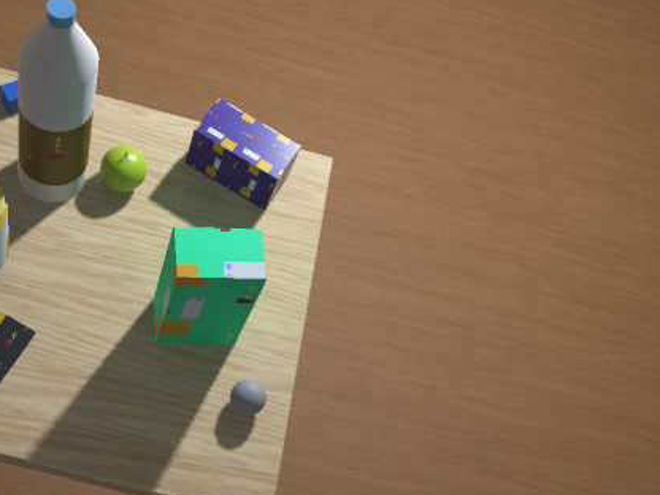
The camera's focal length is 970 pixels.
> Note to self: check how much farther the box at (x=241, y=154) is from the camera than the spot at pixel (x=246, y=235). I need it in cm. Return JSON.
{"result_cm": 17.5}
> distance camera the bottle at (x=56, y=105)
I need it in cm. Return JSON.
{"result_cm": 104.4}
> From this vantage point, how far off is the spot at pixel (x=8, y=349) (cm)? Return JSON.
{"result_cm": 110.2}
> I want to know how far the spot at pixel (x=207, y=305) is from the box at (x=241, y=154). I need it in cm. Return JSON.
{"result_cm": 24.1}
> Need depth of the spot at pixel (x=2, y=322) from the camera. I need it in cm. Return JSON.
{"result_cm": 111.6}
> Estimate the distance between the camera and the spot at pixel (x=15, y=476). I need it in cm. Return JSON.
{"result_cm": 162.8}
